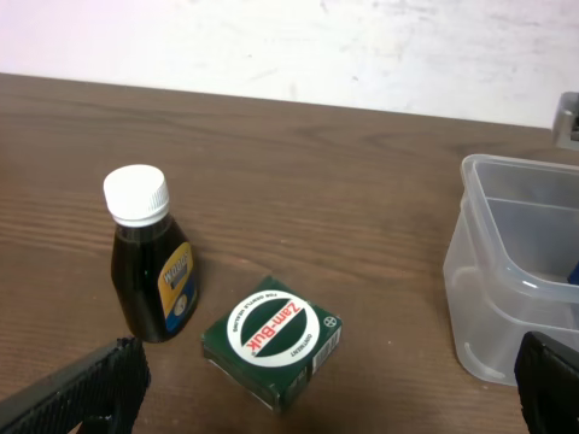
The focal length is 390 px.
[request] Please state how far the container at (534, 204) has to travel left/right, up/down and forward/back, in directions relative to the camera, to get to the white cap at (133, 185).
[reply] Left 263mm, up 6mm, back 104mm.
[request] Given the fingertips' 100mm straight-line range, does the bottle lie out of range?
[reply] Yep.
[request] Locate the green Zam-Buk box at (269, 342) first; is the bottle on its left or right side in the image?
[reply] Left.
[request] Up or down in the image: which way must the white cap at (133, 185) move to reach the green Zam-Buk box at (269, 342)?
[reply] Down.
